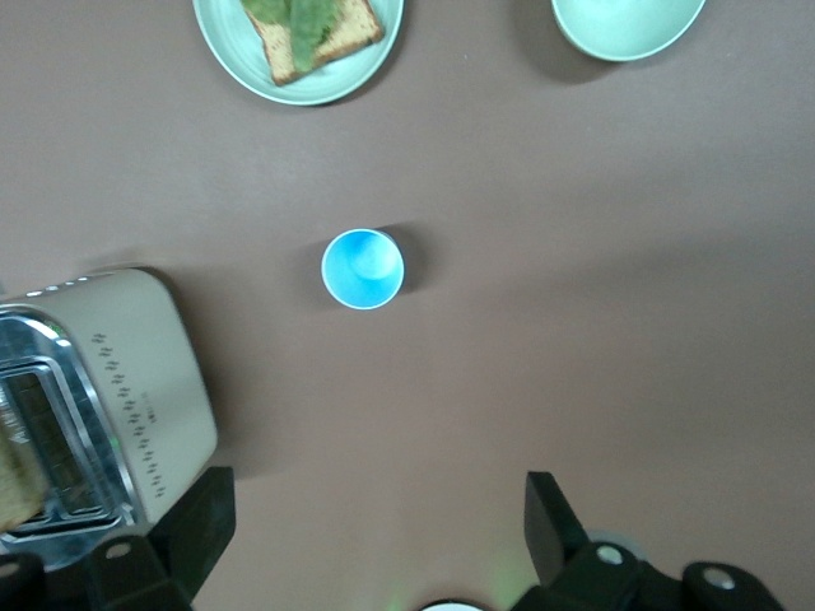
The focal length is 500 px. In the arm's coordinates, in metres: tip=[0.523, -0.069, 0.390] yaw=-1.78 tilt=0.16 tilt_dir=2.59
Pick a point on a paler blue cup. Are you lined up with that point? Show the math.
Paler blue cup: at (363, 266)
Where the gripper would land: (420, 283)
Error right in the picture ≈ -0.062 m
Error up in the picture ≈ 0.021 m
Picture right, in the arm's axes = (cos(yaw), sin(yaw)) = (cos(-1.78), sin(-1.78)) = (-0.208, -0.978)
Picture up, in the arm's axes = (-sin(yaw), cos(yaw)) = (0.978, -0.208)
Move = error right × picture right + error up × picture up = -0.062 × (-0.208, -0.978) + 0.021 × (0.978, -0.208) = (0.033, 0.056) m
Target = tip + move = (0.523, -0.069) + (0.033, 0.056) = (0.556, -0.013) m
Distance to move = √(0.033² + 0.056²) = 0.065 m
Lined up (within 0.02 m)? 0.065 ≥ 0.02, so no
